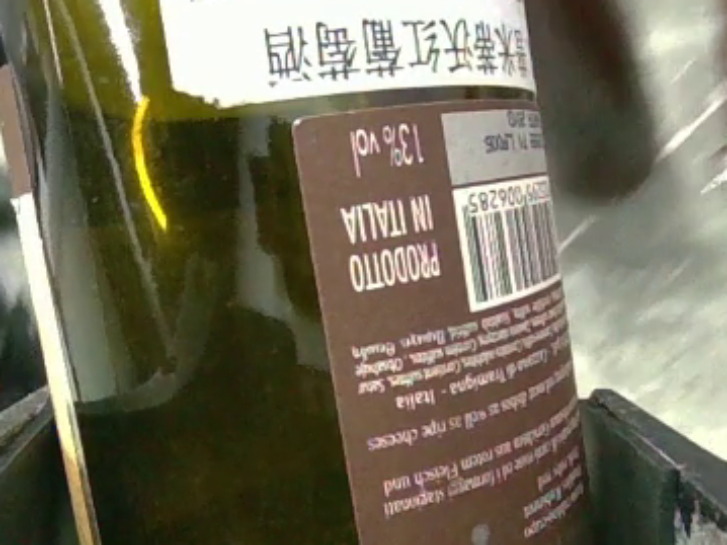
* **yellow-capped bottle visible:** no
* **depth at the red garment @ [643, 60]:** not in view
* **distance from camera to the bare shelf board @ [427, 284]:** not found
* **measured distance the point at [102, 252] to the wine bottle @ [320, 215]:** 1 inch
